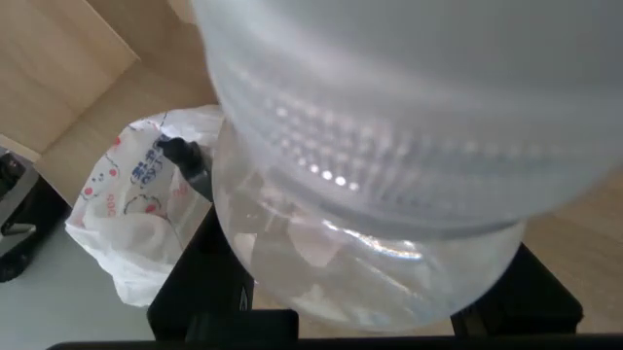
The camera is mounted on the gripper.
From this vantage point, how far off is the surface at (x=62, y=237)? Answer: It's roughly 151.1 cm from the lens.
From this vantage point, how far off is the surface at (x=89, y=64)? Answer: It's roughly 69.9 cm from the lens.
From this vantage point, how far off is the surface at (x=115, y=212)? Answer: It's roughly 52.0 cm from the lens.
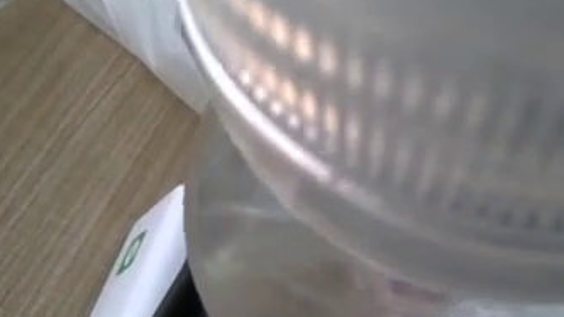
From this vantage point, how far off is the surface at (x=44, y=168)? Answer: It's roughly 25.6 cm from the lens.
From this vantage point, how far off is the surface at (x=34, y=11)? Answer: It's roughly 29.4 cm from the lens.
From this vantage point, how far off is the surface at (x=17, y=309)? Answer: It's roughly 22.2 cm from the lens.
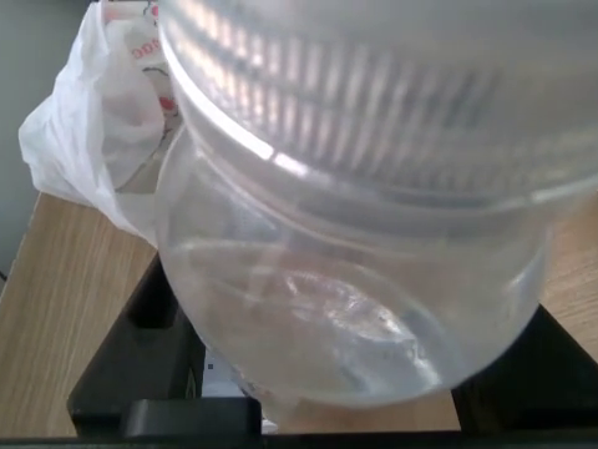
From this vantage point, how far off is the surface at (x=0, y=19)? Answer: It's roughly 125.9 cm from the lens.
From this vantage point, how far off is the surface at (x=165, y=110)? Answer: It's roughly 41.6 cm from the lens.
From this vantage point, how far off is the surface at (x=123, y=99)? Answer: It's roughly 37.2 cm from the lens.
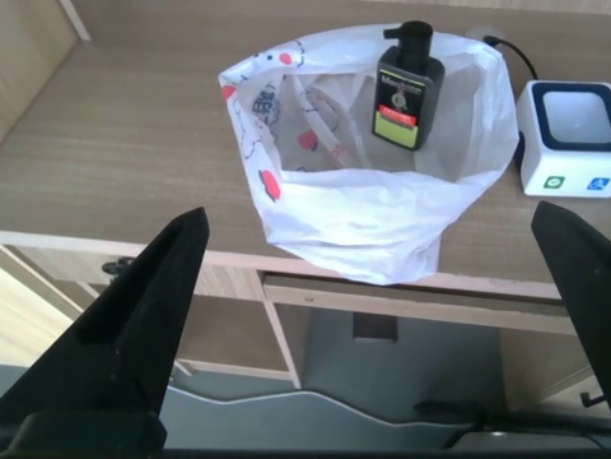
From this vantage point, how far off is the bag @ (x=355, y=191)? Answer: It's roughly 33.5 cm from the lens.
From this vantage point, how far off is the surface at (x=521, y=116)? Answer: It's roughly 45.4 cm from the lens.
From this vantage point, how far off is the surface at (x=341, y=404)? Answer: It's roughly 100.5 cm from the lens.
